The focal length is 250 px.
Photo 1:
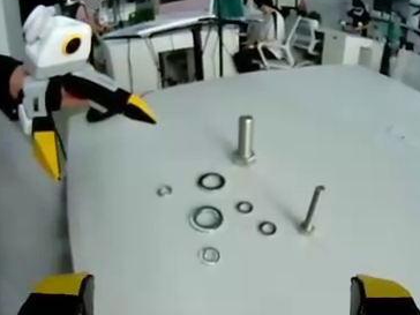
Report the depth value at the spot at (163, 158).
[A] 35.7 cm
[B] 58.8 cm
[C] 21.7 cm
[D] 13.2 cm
[A]
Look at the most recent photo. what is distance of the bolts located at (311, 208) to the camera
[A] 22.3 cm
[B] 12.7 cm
[A]
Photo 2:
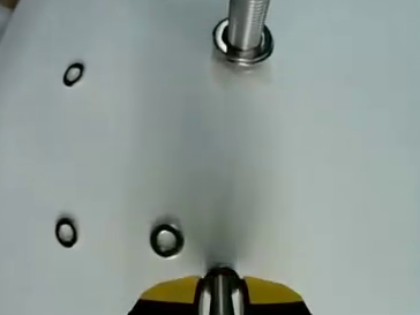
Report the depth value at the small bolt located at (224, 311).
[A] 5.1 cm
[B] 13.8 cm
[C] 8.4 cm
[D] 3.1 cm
[C]
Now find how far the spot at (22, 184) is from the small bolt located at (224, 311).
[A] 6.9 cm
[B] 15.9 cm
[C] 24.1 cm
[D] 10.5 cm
[B]
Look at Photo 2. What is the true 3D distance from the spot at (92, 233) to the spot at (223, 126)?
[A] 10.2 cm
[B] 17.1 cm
[A]
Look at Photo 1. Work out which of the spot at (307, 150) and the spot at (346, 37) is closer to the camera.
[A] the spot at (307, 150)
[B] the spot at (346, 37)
[A]
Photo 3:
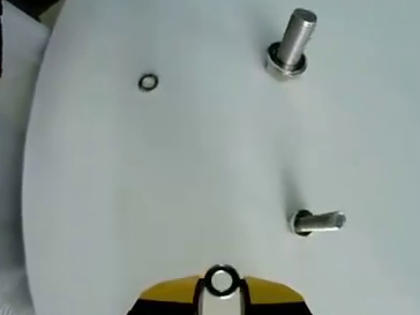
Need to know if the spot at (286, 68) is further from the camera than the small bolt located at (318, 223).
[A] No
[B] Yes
[B]
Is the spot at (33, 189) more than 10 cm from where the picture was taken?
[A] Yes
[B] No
[A]
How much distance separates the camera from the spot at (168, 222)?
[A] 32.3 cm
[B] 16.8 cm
[B]
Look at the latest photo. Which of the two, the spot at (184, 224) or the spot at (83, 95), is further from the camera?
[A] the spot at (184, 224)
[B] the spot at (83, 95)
[B]
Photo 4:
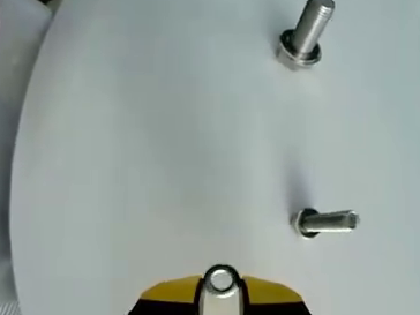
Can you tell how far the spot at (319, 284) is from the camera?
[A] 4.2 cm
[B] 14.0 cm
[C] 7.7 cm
[B]
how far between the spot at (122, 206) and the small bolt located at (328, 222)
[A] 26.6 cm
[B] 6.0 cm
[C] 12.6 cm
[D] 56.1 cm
[C]
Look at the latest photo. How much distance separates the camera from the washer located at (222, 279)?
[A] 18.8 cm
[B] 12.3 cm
[B]
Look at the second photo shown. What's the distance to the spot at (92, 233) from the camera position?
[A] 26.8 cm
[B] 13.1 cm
[B]
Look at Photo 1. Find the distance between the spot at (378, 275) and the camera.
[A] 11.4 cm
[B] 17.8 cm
[B]
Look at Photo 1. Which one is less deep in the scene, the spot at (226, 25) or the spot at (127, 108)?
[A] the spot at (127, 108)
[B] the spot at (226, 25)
[A]
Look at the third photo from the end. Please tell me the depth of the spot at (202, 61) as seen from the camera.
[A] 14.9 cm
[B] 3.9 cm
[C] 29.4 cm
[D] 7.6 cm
[A]
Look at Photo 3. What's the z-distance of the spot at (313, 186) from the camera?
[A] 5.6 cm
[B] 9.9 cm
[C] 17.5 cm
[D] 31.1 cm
[C]
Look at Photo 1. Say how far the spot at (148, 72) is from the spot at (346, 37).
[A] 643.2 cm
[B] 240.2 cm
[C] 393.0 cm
[B]
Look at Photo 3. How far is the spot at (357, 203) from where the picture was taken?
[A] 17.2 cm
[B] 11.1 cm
[A]
